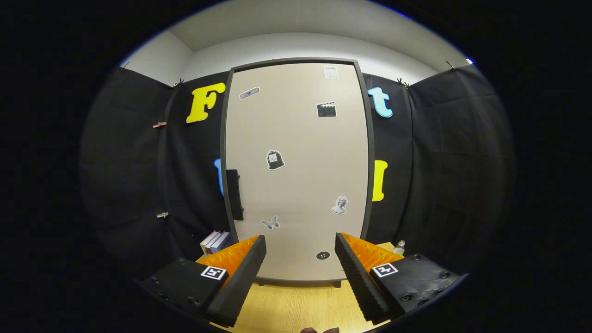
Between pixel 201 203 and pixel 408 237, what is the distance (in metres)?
1.566

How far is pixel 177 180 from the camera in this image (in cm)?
76.5

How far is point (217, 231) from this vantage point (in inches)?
24.72

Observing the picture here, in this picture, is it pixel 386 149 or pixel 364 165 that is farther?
pixel 386 149

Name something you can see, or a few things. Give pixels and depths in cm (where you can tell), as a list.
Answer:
- wooden table (296, 307)
- small bottle (399, 247): 51.1 cm
- shoe cabinet (296, 171): 36.8 cm

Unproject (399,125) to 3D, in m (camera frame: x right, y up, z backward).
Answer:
(0.756, 0.408, -0.918)

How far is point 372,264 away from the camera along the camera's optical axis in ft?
0.250

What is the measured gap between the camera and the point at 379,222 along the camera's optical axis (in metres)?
1.000

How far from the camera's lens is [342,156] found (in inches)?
14.11

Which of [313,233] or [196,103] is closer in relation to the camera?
[313,233]

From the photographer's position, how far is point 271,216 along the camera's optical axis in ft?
1.263

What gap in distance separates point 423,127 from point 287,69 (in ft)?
3.534

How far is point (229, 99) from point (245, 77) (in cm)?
9.6

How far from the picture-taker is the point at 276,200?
37.9 cm

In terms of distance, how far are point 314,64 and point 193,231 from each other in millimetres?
1260

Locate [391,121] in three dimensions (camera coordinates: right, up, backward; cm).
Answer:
(67.9, 43.3, -91.3)

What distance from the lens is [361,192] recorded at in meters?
0.365
